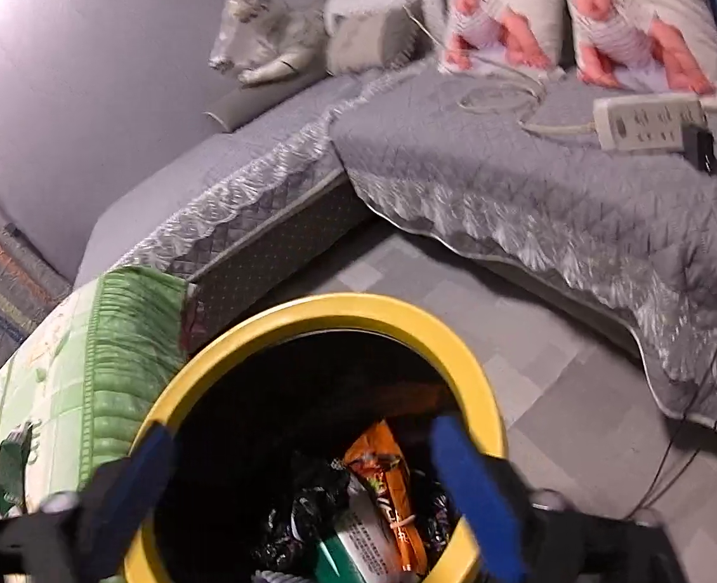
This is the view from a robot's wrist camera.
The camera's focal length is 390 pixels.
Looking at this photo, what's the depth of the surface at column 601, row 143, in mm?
459
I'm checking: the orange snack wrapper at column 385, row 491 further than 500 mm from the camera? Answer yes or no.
No
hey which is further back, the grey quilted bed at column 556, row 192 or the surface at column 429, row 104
surface at column 429, row 104
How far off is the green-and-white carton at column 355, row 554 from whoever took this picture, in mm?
294
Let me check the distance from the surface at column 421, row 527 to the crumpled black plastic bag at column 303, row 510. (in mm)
121
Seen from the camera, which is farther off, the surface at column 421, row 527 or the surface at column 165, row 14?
surface at column 165, row 14
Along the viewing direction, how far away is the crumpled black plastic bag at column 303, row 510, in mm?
320
